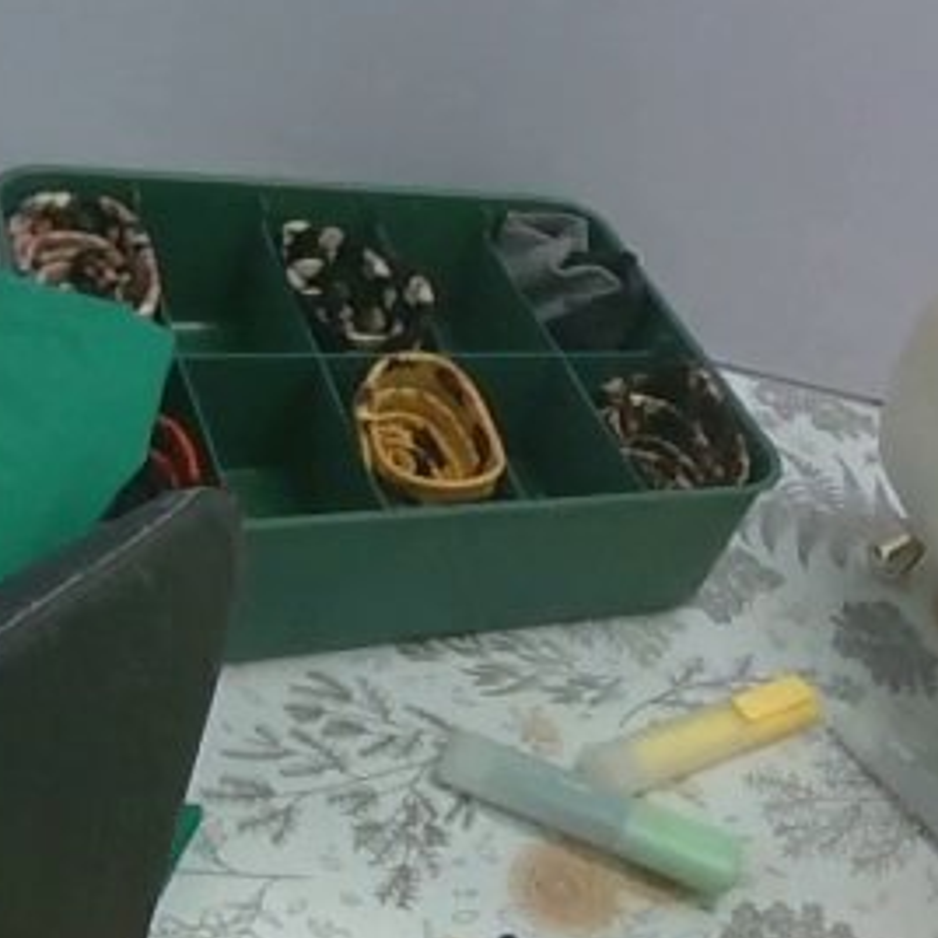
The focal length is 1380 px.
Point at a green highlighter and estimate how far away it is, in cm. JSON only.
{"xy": [491, 771], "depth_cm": 51.3}
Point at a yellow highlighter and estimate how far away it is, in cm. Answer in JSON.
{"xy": [782, 708], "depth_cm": 58.5}
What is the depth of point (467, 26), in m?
0.723
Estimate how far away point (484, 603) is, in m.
0.567
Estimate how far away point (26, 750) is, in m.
0.101
